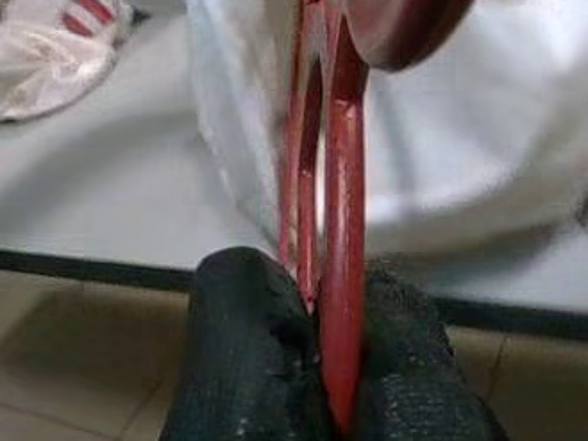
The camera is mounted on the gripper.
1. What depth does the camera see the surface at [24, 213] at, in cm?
38.7
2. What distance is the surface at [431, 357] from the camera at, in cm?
6.8
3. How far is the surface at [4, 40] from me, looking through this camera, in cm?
50.8
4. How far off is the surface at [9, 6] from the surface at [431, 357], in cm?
57.3
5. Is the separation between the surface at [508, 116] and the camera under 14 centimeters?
no
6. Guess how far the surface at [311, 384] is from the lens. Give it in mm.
64
